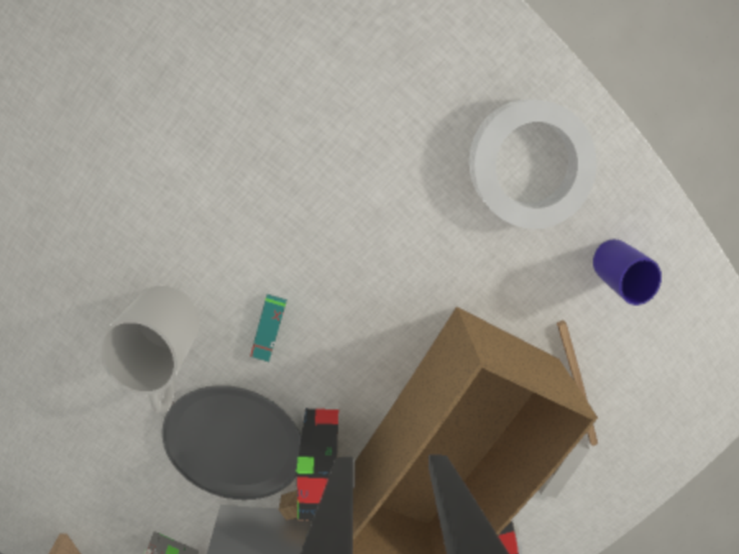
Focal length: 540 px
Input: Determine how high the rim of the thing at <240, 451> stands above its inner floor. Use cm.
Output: 0.9
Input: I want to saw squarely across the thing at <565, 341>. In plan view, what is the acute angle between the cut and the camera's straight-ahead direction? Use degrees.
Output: 66
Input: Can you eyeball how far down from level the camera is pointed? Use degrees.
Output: 70
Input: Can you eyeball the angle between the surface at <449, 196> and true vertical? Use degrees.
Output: 90
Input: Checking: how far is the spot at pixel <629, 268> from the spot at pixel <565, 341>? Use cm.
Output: 9.8
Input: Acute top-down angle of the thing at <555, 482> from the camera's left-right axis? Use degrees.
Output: 69
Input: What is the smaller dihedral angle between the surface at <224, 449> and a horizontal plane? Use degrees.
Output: 0
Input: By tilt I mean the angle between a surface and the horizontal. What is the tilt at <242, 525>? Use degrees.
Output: 90
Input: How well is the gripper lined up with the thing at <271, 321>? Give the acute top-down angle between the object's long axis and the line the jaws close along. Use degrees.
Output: 72
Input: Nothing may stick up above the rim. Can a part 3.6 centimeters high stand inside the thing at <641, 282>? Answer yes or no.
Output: Yes
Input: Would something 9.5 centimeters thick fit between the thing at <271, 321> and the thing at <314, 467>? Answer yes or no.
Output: No
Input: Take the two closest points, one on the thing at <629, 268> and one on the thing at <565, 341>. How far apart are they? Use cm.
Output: 5.6
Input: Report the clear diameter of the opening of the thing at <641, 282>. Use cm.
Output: 4.1
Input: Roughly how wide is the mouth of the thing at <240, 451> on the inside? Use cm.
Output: 15.3
